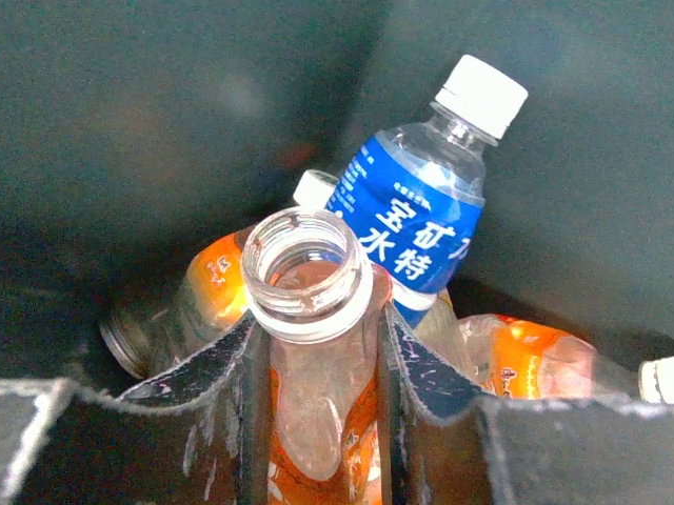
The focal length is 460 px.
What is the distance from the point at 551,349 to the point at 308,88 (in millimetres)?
178

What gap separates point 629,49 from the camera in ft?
0.46

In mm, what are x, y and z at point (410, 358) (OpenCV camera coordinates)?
(15, 22, 94)

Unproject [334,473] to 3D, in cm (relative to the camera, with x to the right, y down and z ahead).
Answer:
(-0.1, 6.4, 13.0)

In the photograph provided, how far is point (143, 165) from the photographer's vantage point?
7.69 inches

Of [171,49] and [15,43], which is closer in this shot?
[15,43]

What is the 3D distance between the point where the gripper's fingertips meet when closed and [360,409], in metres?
0.03

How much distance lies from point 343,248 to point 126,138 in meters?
0.11

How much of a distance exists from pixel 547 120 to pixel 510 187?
0.147ft

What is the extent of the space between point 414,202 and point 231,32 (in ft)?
0.30

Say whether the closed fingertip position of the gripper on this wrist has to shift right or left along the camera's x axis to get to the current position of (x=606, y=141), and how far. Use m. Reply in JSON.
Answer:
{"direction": "right", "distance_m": 0.101}

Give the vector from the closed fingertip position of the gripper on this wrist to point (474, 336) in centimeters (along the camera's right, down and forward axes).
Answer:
(8.0, 2.9, 10.8)

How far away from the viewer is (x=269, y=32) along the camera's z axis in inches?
7.02

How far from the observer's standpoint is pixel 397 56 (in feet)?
0.72

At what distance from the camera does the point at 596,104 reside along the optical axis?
0.16 meters

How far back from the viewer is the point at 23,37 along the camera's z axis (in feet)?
0.41

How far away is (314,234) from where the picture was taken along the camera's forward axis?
0.374 ft

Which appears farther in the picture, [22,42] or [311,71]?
[311,71]

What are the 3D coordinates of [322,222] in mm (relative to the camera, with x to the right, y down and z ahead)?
(-3, -7, 113)

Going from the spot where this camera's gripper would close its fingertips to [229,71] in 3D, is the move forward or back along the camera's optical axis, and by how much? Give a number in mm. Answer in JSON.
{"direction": "forward", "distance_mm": 34}

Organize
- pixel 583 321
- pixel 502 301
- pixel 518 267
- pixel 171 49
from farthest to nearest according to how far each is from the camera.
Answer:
1. pixel 502 301
2. pixel 518 267
3. pixel 583 321
4. pixel 171 49

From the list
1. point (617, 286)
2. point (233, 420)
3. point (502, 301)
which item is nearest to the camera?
point (233, 420)

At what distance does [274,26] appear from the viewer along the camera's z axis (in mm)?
177

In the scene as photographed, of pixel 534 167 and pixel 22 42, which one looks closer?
pixel 22 42

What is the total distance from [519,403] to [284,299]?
2.93 inches

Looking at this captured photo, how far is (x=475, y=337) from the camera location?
255 mm

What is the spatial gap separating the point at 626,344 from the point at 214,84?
8.57 inches
